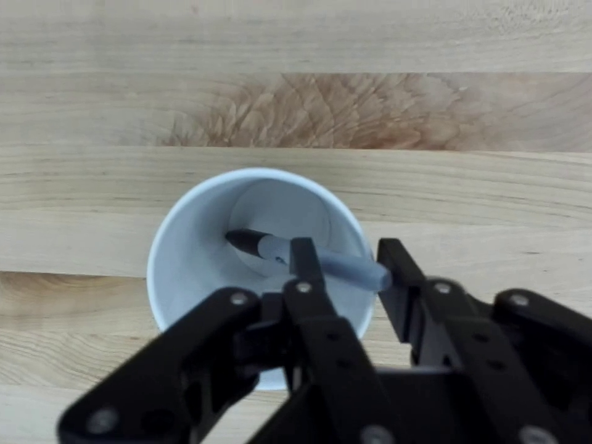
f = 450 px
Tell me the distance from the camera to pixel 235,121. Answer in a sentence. The depth at pixel 235,121 is 26.7 centimetres.
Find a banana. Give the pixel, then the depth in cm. No banana in view, so I can't say.
